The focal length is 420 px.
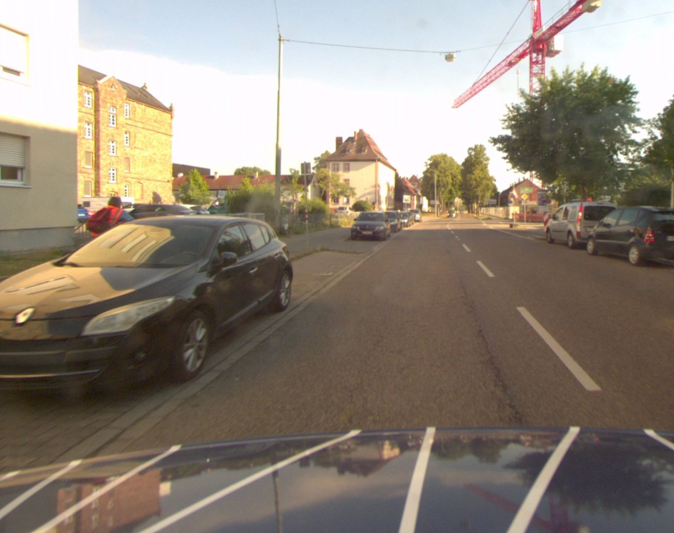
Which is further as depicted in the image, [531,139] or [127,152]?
[127,152]

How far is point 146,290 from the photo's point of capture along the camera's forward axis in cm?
446

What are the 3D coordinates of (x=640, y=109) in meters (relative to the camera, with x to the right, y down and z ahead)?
(18.97, -9.66, 22.26)

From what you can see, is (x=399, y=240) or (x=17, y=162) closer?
(x=17, y=162)

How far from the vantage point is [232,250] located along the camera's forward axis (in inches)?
220

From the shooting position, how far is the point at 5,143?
13030 mm

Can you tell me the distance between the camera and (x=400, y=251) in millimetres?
16381

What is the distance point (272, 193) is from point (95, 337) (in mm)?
23510

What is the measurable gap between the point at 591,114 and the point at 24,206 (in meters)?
26.1

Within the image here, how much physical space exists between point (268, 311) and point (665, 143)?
16.3 metres

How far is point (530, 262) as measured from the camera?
508 inches

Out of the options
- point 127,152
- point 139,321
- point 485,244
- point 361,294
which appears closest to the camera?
point 139,321

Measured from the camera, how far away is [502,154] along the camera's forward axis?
86.4 ft

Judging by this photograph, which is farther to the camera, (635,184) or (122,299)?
(635,184)

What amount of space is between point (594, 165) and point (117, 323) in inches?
1054

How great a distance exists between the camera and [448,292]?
348 inches

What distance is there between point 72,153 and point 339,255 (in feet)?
28.2

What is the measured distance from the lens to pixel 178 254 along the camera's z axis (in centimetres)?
694

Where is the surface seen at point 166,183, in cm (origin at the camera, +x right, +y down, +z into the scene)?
(-2609, -1374, 7505)

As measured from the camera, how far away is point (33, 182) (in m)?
13.7

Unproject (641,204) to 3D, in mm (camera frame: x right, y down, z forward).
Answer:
(21412, -4165, 25726)

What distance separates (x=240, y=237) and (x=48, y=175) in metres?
10.7

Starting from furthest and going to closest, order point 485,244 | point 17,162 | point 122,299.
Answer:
point 485,244 > point 17,162 > point 122,299
